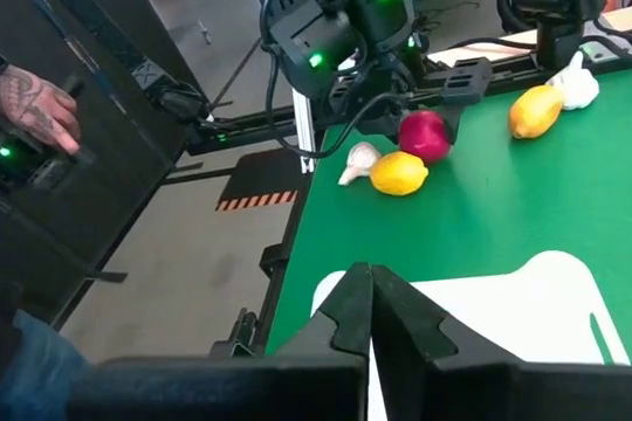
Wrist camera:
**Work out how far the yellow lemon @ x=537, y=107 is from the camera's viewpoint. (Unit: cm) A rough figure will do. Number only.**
44

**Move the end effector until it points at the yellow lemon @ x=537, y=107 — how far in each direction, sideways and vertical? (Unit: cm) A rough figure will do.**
22 to the right, 2 up

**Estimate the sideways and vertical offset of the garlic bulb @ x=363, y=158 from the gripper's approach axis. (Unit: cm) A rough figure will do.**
2 to the right, 5 down

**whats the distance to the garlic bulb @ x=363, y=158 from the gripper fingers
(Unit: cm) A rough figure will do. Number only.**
39

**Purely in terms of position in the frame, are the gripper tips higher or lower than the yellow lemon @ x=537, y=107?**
lower

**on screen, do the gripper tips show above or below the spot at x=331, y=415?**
above

